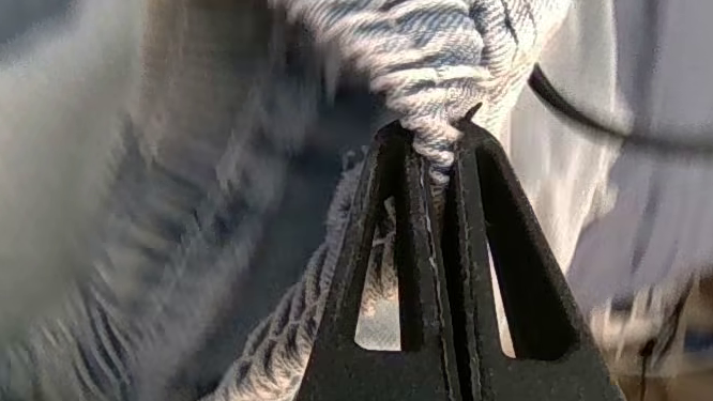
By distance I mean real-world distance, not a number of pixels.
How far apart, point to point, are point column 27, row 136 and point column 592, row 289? 0.365 m
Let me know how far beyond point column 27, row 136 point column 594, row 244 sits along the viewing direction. 0.227 m
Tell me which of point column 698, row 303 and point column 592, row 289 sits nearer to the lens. point column 592, row 289
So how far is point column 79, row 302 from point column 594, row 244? 0.324 m
